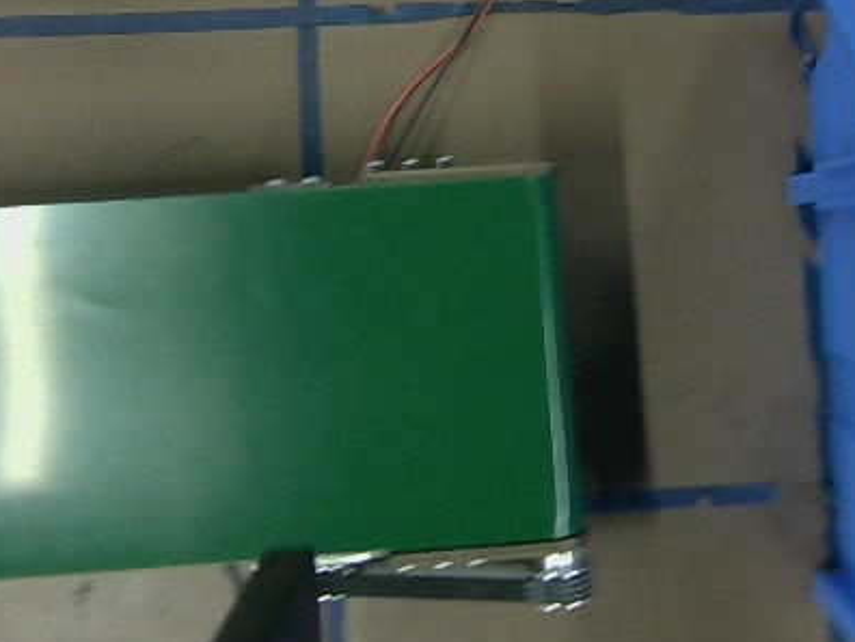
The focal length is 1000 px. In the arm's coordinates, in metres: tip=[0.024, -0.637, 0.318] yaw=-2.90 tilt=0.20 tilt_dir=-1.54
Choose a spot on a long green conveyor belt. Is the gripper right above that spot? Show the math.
Long green conveyor belt: at (195, 381)
Spot straight below the gripper: (551, 401)
Offset right in the image ~ -0.143 m
Offset up in the image ~ 0.012 m
Image right, in the arm's axes = (cos(yaw), sin(yaw)) = (cos(-2.90), sin(-2.90)) = (-0.971, -0.239)
Image up, in the arm's axes = (-sin(yaw), cos(yaw)) = (0.239, -0.971)
Move = offset right * image right + offset up * image up = -0.143 * (-0.971, -0.239) + 0.012 * (0.239, -0.971) = (0.142, 0.023) m
Goal = tip + move = (0.024, -0.637) + (0.142, 0.023) = (0.166, -0.614) m
Length of the move = sqrt(0.142**2 + 0.023**2) = 0.144 m
Lined up (within 0.02 m)? 0.144 >= 0.02, so no
